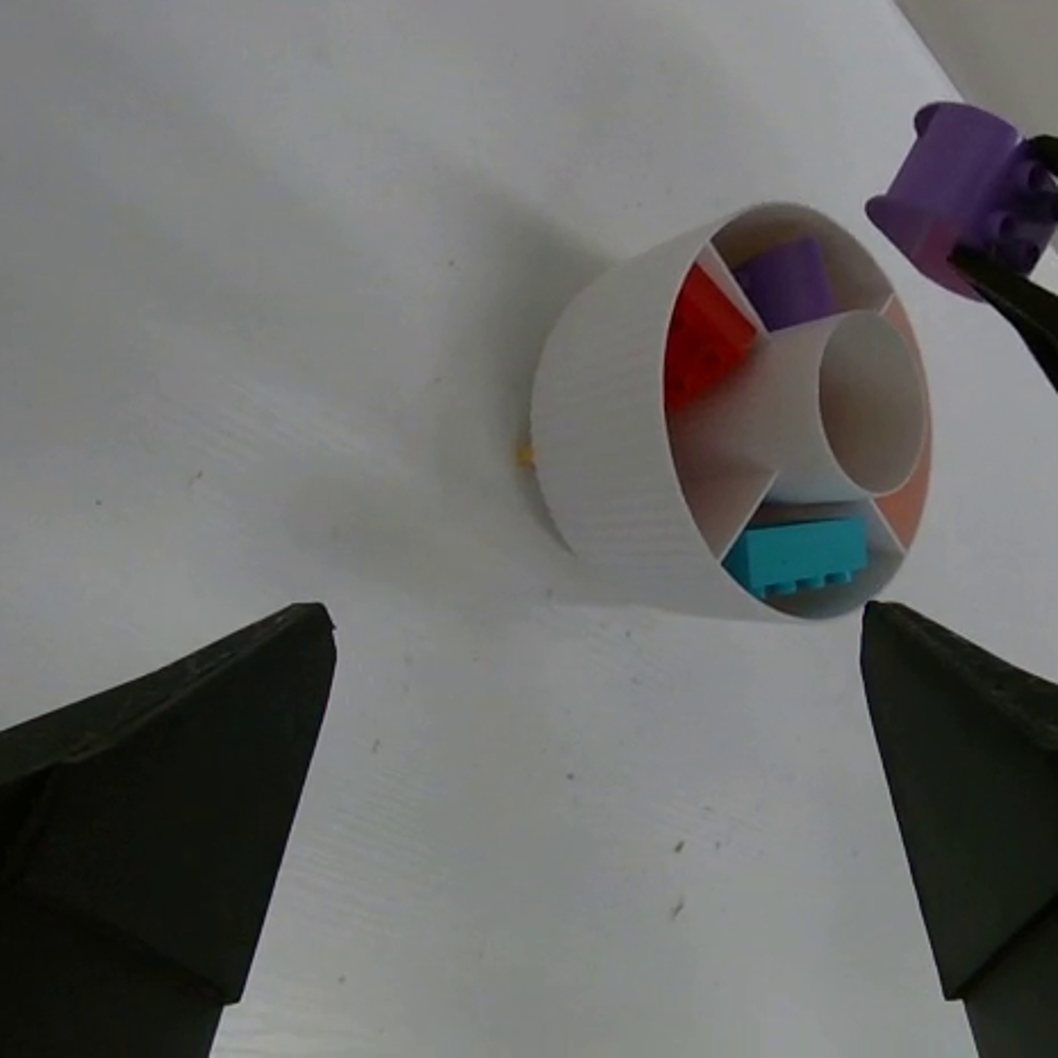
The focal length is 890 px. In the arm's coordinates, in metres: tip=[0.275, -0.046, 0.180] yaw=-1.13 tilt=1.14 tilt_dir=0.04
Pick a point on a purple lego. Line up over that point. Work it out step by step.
Purple lego: pixel (970, 187)
Going straight down, the gripper lands at: (261, 620)
Gap right in the image ≈ 0.137 m
Gap up in the image ≈ 0.119 m
Image right, in the arm's axes = (cos(yaw), sin(yaw)) = (cos(-1.13), sin(-1.13)) = (0.427, -0.904)
Image up, in the arm's axes = (-sin(yaw), cos(yaw)) = (0.904, 0.427)
Move = gap right * image right + gap up * image up = 0.137 * (0.427, -0.904) + 0.119 * (0.904, 0.427) = (0.166, -0.073) m
Goal = tip + move = (0.275, -0.046) + (0.166, -0.073) = (0.441, -0.119) m
Length of the move = sqrt(0.166^2 + (-0.073)^2) = 0.181 m
Lined up before the move (within 0.02 m)? 0.181 >= 0.02, so no
